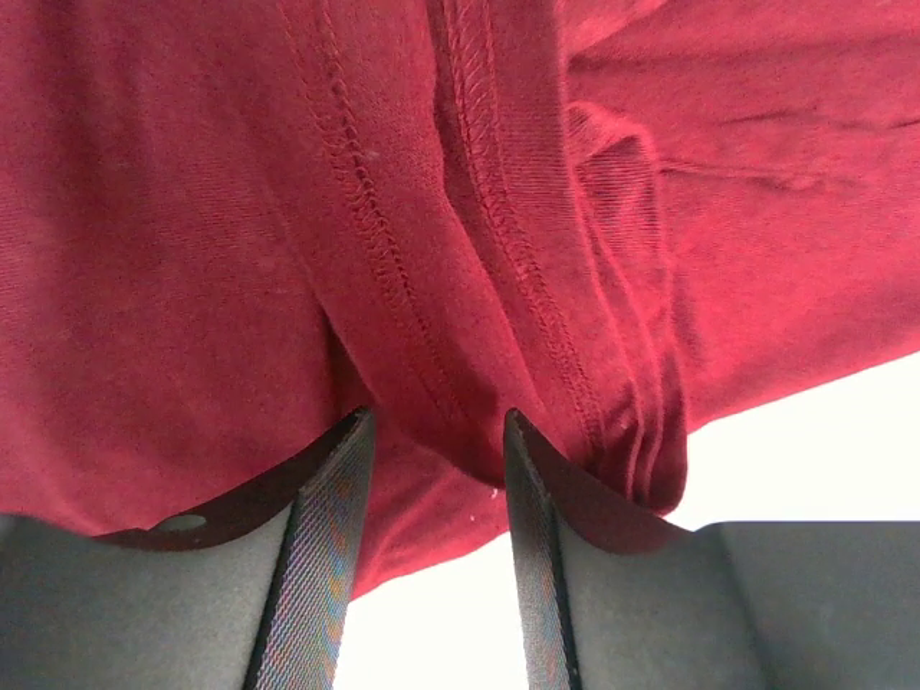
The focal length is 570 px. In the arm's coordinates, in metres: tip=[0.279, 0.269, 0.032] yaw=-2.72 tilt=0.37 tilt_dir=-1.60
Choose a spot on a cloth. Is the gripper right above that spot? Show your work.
Cloth: pixel (624, 222)
Where the gripper would land: (436, 416)
Gap right in the image ≈ 0.042 m
Gap up in the image ≈ 0.052 m
Image right, in the arm's axes = (cos(yaw), sin(yaw)) = (cos(-2.72), sin(-2.72)) = (-0.912, -0.409)
Image up, in the arm's axes = (-sin(yaw), cos(yaw)) = (0.409, -0.912)
Move = gap right × image right + gap up × image up = 0.042 × (-0.912, -0.409) + 0.052 × (0.409, -0.912) = (-0.017, -0.065) m
Target = tip + move = (0.279, 0.269) + (-0.017, -0.065) = (0.262, 0.204) m
Distance to move = √((-0.017)² + (-0.065)²) = 0.067 m
Lined up (within 0.02 m)? 0.067 ≥ 0.02, so no
